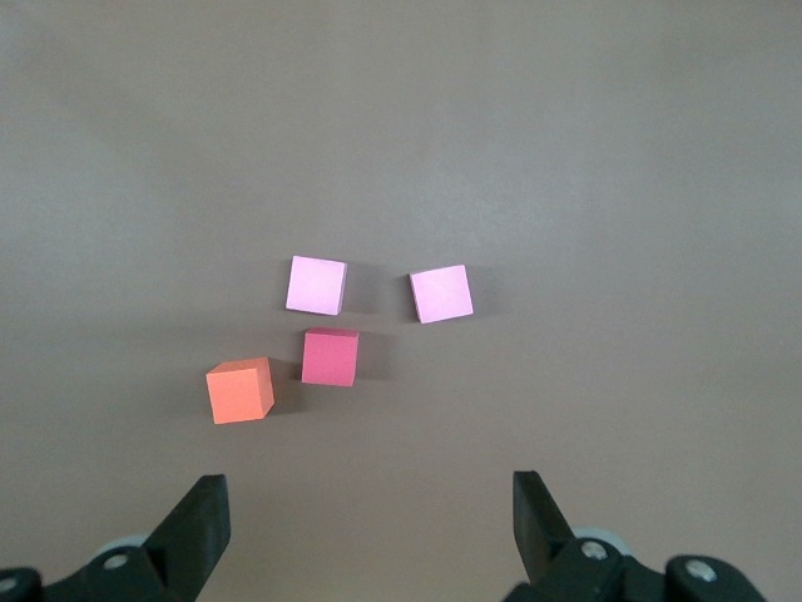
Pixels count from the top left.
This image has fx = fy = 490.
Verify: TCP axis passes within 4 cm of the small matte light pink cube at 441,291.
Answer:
no
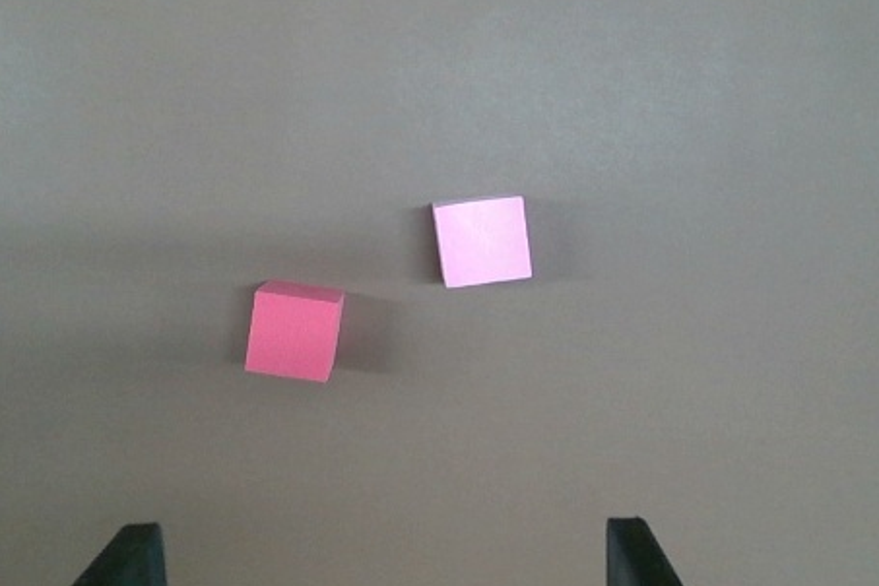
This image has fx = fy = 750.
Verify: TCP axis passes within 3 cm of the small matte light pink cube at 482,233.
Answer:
no
